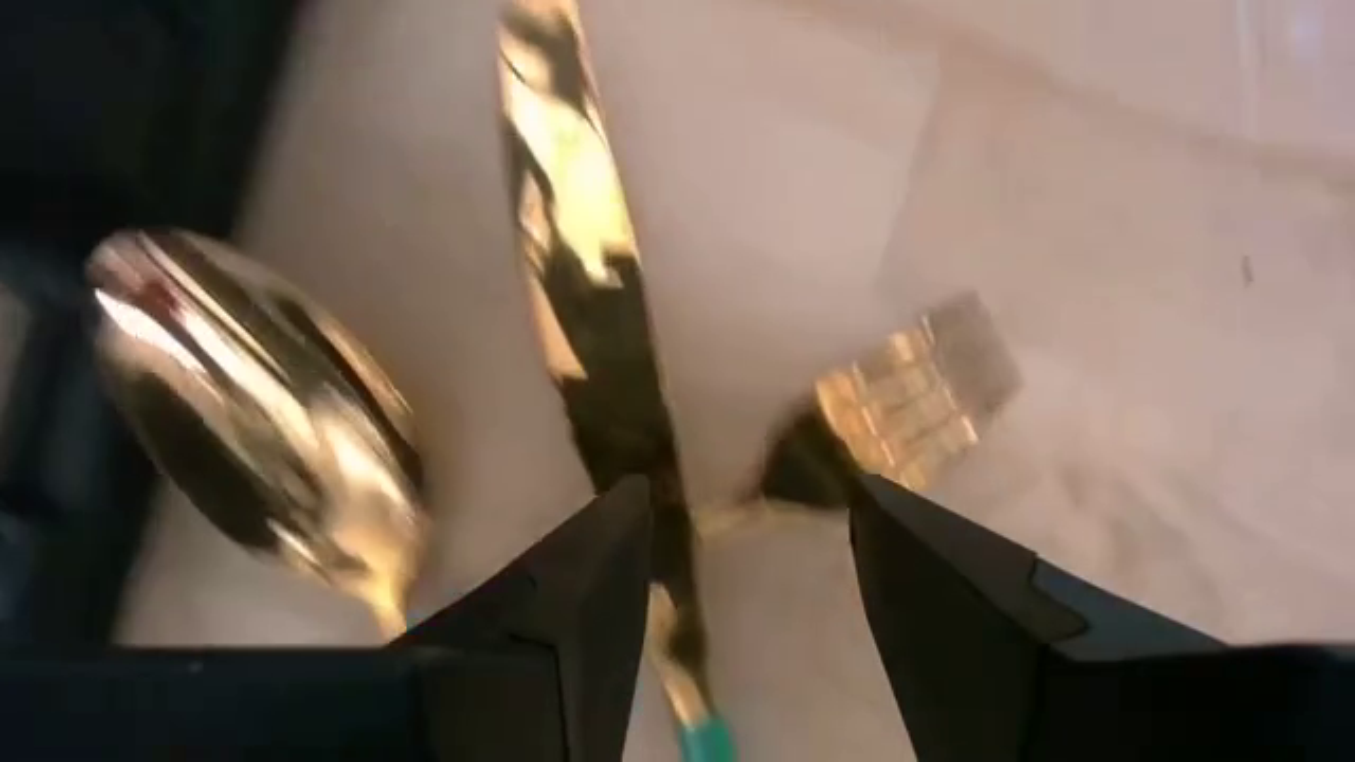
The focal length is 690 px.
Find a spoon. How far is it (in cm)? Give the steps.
Location: (257, 398)
Endpoints: (98, 246), (416, 563)
Span in the image = sqrt((416 - 98)^2 + (563 - 246)^2) = 449 px
Real span: about 7.3 cm
Distance = focal length * real span / span in the image = 690 * 7.3 / 449 = 11.2 cm
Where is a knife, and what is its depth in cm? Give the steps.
Location: (576, 236)
Endpoints: (562, 394), (659, 370)
Span in the image = sqrt((659 - 562)^2 + (394 - 370)^2) = 100 px
Real span: about 1.9 cm
Distance = focal length * real span / span in the image = 690 * 1.9 / 100 = 13.1 cm
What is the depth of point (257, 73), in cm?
12.9
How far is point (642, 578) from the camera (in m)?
0.100
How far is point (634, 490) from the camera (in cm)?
9.8
